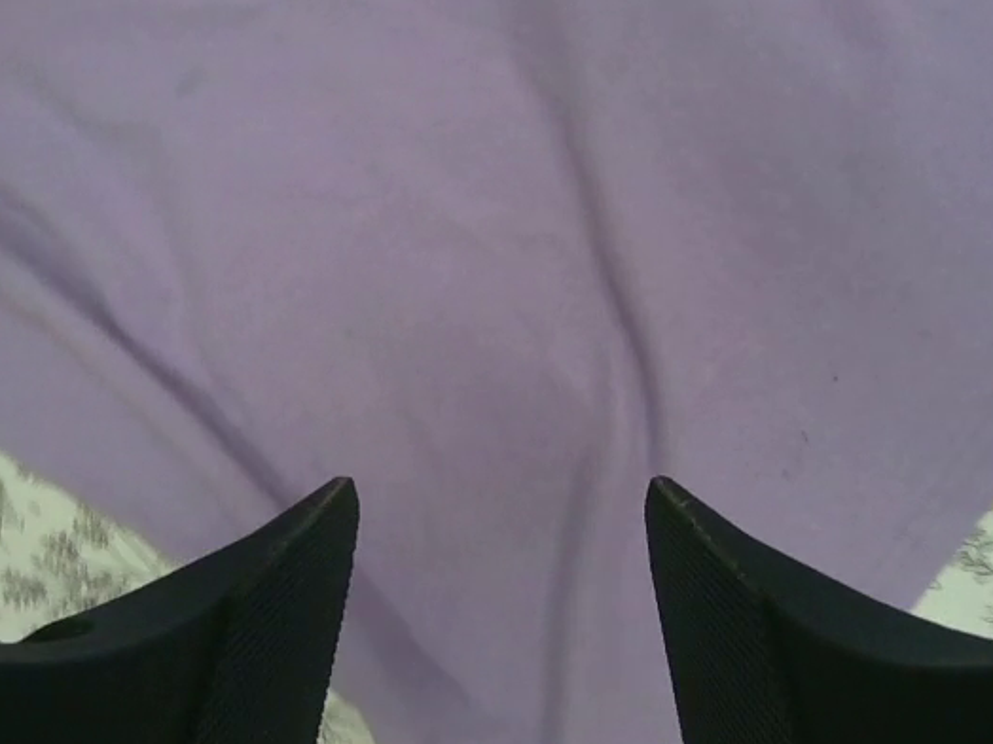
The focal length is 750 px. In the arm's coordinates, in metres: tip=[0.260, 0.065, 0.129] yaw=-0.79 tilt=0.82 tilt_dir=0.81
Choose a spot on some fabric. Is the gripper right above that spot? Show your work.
Fabric: pixel (499, 230)
Where the gripper would land: (514, 436)
Gap right in the picture ≈ -0.005 m
Gap up in the picture ≈ 0.073 m
Picture right, in the arm's axes = (cos(yaw), sin(yaw)) = (cos(-0.79), sin(-0.79)) = (0.704, -0.710)
Picture up, in the arm's axes = (-sin(yaw), cos(yaw)) = (0.710, 0.704)
Move = gap right × picture right + gap up × picture up = -0.005 × (0.704, -0.710) + 0.073 × (0.710, 0.704) = (0.048, 0.055) m
New position = tip + move = (0.260, 0.065) + (0.048, 0.055) = (0.308, 0.120) m
Distance to move = √(0.048² + 0.055²) = 0.073 m
Lined up (within 0.02 m)? 0.073 ≥ 0.02, so no
